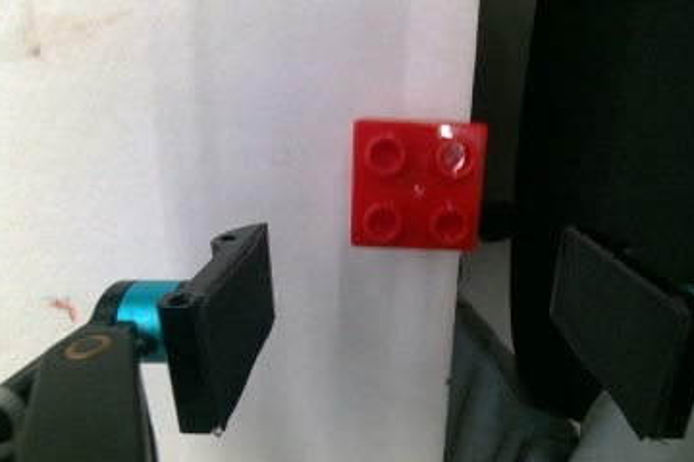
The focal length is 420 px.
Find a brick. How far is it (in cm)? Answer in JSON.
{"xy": [419, 183], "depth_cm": 9.6}
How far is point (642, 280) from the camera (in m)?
0.07
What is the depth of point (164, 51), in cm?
13.7
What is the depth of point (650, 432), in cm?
6.9
